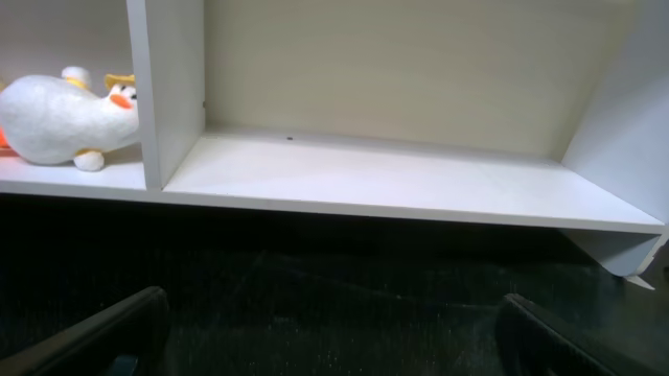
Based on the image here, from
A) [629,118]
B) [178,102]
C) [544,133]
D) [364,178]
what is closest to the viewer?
[178,102]

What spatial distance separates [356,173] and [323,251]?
0.330 ft

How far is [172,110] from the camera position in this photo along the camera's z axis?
0.314 metres

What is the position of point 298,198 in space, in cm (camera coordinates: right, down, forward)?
(-3.1, 0.7, 31.0)

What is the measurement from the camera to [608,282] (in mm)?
418

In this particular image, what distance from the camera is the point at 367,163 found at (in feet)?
1.355

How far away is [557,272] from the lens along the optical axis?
425 mm

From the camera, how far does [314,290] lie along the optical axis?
0.342 meters

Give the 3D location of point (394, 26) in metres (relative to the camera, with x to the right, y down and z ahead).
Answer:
(0.079, -0.210, 0.434)

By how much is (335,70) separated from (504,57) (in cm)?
23.1

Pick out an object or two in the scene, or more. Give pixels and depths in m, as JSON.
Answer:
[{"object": "white duck", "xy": [58, 120], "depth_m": 0.284}, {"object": "shelf", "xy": [397, 178], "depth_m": 0.381}]

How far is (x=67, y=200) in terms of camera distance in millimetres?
433

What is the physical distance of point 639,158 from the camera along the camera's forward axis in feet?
1.358

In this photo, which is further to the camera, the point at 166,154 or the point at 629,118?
the point at 629,118

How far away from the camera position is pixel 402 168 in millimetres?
410

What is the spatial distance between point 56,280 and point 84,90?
0.176 meters

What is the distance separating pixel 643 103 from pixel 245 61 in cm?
49.6

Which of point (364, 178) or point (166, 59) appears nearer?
point (166, 59)
